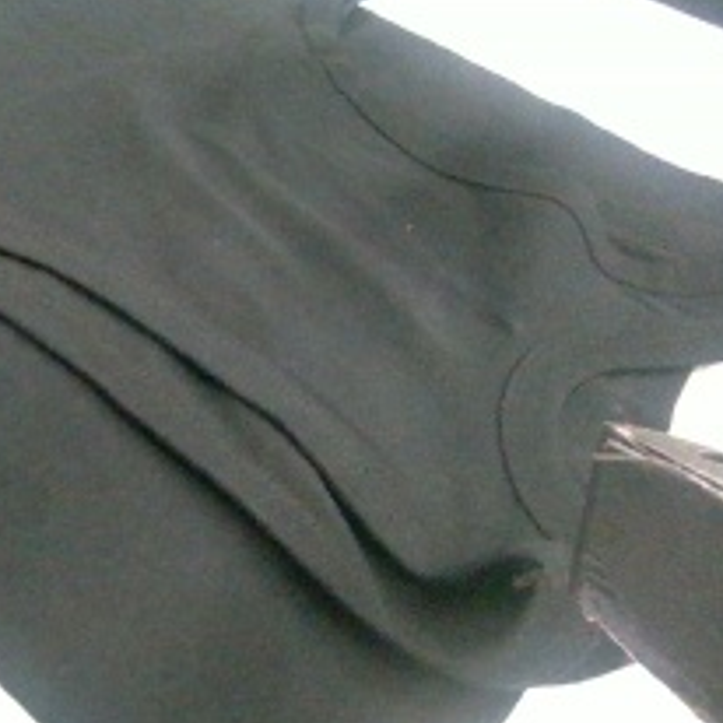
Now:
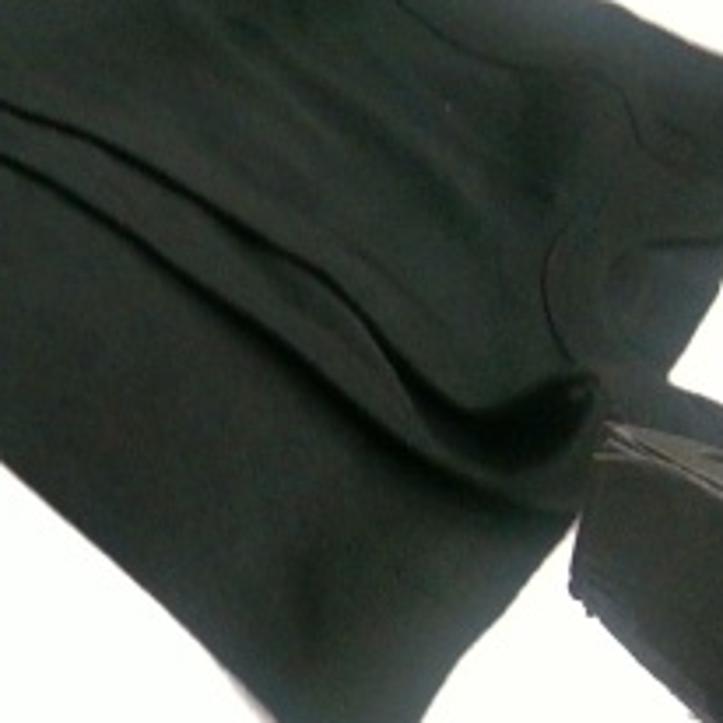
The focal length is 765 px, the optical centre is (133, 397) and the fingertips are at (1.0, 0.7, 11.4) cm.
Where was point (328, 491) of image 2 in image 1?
[276, 663]
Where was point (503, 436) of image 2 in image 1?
[457, 603]
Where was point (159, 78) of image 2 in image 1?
[122, 205]
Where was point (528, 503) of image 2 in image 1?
[479, 682]
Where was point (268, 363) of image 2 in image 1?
[220, 519]
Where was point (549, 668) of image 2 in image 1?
out of view
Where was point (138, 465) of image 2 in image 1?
[86, 637]
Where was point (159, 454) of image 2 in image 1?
[108, 624]
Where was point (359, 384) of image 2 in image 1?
[312, 545]
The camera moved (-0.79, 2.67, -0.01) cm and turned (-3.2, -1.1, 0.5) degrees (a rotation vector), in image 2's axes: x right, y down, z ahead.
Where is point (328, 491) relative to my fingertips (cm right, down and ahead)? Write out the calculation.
Match in image 1: (276, 663)
Lens distortion: small
Corrected for the turn = (276, 663) rotated by (3.2, 1.1, -0.5) degrees = (291, 616)
Shift in y = 616 - 491 = 125 px
Pixels from centre = 616 - 397 = 219 px
Depth = (focal length * move down - pixels from centre * move ahead) / shift = (765 * 2.67 - 219 * (-0.01)) / 125 = (2042.55 - (-2.19)) / 125 = 2044.74 / 125 = 16.4 cm
Right of the camera = (x - centre x) * depth / focal length = (328 - 133) * 16.4 / 765 = 4.2 cm
Down from the camera = (y - centre y) * depth / focal length = (491 - 397) * 16.4 / 765 = 2.0 cm
Offset = (right, down, depth) - fingertips = (4.2, 2.0, 16.4) - (1.0, 0.7, 11.4) = (3.2, 1.3, 5.0) cm
Is that point where the fingertips would close? no
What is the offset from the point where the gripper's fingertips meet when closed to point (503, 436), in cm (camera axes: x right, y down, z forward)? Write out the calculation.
Match in image 1: (457, 603)
Lens distortion: small
Corrected for the turn = (457, 603) rotated by (3.2, 1.1, -0.5) degrees = (472, 556)
Shift in y = 556 - 436 = 120 px
Pixels from centre = 556 - 397 = 159 px
Depth = (focal length * move down - pixels from centre * move ahead) / shift = (765 * 2.67 - 159 * (-0.01)) / 120 = (2042.55 - (-1.59)) / 120 = 2044.14 / 120 = 17.0 cm
Right of the camera = (x - centre x) * depth / focal length = (503 - 133) * 17.0 / 765 = 8.2 cm
Down from the camera = (y - centre y) * depth / focal length = (436 - 397) * 17.0 / 765 = 0.9 cm
Offset = (right, down, depth) - fingertips = (8.2, 0.9, 17.0) - (1.0, 0.7, 11.4) = (7.2, 0.2, 5.6) cm
Is that point where the fingertips would close? no
